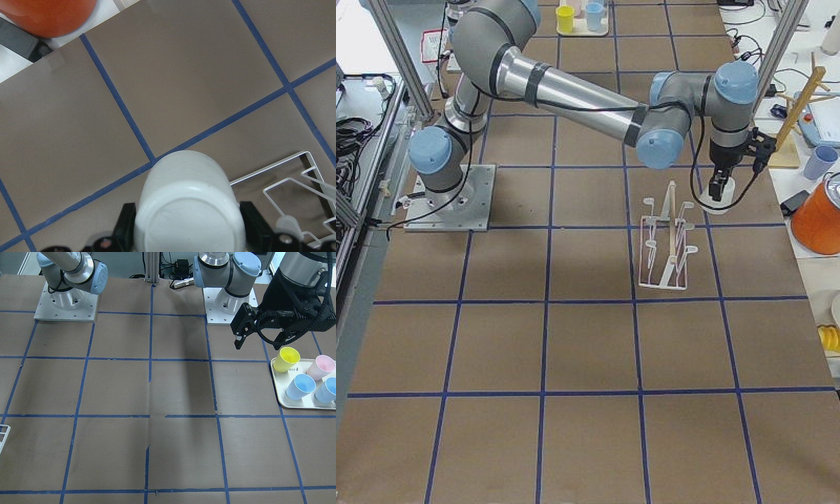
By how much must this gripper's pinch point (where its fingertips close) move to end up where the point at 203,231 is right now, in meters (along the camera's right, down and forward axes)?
(0.006, -0.003, -0.035)

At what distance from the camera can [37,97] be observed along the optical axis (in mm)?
396

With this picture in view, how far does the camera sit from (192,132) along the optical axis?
0.377m

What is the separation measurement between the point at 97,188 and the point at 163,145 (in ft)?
0.407

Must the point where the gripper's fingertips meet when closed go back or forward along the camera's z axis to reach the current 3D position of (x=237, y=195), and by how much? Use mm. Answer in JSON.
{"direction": "forward", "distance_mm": 207}

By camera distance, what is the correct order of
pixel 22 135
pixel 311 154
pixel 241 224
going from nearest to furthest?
1. pixel 241 224
2. pixel 311 154
3. pixel 22 135

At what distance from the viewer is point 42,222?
38.7 centimetres

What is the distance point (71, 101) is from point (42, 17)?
0.141m

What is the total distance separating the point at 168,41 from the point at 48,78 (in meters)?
0.203

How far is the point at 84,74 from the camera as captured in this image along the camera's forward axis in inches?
15.47

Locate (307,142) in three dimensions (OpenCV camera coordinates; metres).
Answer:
(0.207, 0.025, 0.365)

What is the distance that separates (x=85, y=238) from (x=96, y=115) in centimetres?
19.4

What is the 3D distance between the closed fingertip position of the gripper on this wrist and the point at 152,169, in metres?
0.037

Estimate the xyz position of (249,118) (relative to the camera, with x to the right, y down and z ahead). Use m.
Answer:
(0.122, -0.012, 0.373)

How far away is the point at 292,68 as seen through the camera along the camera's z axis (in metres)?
0.372

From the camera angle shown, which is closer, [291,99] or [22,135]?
[291,99]

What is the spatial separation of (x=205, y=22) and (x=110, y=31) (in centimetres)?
15.2

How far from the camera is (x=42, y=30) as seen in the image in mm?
433

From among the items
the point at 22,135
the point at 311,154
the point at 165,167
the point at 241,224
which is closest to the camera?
the point at 241,224

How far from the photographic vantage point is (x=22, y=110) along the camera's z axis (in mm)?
397

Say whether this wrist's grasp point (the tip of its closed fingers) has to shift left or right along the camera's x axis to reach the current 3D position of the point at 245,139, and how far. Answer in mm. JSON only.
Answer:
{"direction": "right", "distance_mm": 105}

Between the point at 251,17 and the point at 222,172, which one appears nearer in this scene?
the point at 222,172

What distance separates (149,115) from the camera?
38.3 centimetres

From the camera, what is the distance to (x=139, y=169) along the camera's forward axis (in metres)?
0.380

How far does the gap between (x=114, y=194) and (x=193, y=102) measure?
190mm

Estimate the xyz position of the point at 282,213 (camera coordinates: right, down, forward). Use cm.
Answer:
(16.7, 12.9, 35.8)
